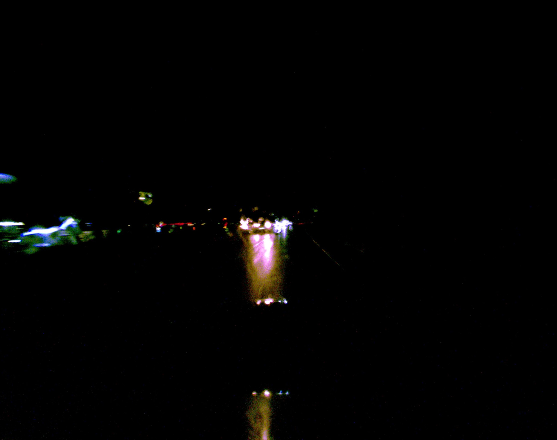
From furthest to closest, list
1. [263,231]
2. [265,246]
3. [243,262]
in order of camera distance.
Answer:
[263,231]
[265,246]
[243,262]

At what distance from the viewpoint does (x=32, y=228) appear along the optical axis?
51.0 meters

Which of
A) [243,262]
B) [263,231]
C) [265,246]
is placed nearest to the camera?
[243,262]

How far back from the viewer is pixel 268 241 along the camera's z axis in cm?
1497

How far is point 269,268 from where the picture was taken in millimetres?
6767

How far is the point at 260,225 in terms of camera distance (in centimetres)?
2669

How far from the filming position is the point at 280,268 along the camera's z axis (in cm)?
677

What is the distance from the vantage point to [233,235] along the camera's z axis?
20.7 meters

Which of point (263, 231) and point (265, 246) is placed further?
point (263, 231)

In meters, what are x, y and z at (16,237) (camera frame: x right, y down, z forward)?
(-50.69, 3.54, 39.70)

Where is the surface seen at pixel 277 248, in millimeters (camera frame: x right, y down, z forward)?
(-281, 1557, 11178)

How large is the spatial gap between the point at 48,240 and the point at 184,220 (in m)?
37.1

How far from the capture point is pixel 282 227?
50.2 metres

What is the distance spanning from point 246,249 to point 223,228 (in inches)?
476

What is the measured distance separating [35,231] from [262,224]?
6354 centimetres

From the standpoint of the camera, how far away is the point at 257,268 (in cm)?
674

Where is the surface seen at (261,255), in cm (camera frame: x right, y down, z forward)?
(-91, 158, 899)

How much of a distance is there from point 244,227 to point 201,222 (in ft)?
120

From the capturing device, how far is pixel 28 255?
27821 millimetres

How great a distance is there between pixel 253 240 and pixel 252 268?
873 centimetres

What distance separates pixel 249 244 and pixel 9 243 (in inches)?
2172
